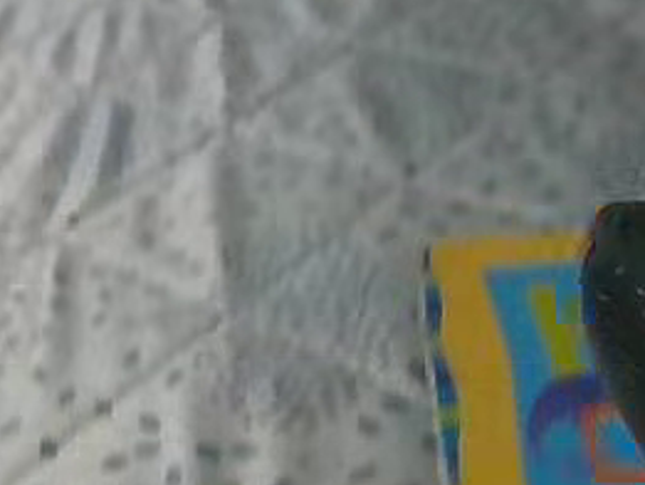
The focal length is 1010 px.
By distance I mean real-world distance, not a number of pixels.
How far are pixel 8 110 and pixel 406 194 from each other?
23.8cm

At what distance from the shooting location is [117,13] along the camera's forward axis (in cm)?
61.1

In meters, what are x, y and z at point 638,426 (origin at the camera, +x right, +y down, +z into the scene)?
(0.029, 0.017, 0.099)

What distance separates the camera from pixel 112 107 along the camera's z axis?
1.642 ft

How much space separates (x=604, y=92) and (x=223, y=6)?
24.7 cm

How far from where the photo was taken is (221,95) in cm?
49.3

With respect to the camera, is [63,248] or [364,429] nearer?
[364,429]

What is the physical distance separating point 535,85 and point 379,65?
7.9 cm

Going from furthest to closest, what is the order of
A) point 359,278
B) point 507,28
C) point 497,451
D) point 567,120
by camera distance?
point 507,28 > point 567,120 > point 359,278 > point 497,451

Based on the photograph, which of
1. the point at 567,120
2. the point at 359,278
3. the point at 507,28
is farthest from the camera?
the point at 507,28

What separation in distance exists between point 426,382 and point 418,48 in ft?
0.794

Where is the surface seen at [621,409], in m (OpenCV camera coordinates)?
(0.029, 0.016, 0.103)

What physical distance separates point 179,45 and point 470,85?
0.177m

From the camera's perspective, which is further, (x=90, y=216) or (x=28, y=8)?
(x=28, y=8)

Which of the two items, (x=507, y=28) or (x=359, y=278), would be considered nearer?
(x=359, y=278)

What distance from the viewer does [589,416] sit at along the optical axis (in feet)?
0.932

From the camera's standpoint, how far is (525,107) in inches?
17.44

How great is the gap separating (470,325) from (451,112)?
0.149 metres

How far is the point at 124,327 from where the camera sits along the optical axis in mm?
351

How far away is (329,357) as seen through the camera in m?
0.326

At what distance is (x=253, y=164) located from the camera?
17.03 inches

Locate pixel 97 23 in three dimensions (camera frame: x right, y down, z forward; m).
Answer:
(-0.140, -0.136, 0.605)

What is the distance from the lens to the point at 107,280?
0.376 m
